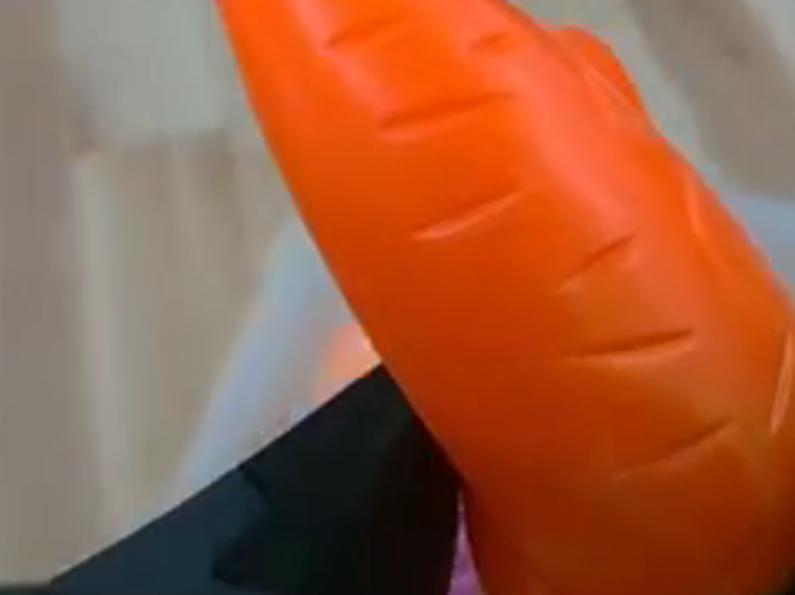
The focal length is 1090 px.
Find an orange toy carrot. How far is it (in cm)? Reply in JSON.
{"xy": [529, 299], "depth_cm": 8.0}
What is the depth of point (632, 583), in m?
0.08
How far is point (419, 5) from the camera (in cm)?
8.5
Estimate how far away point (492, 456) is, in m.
0.08
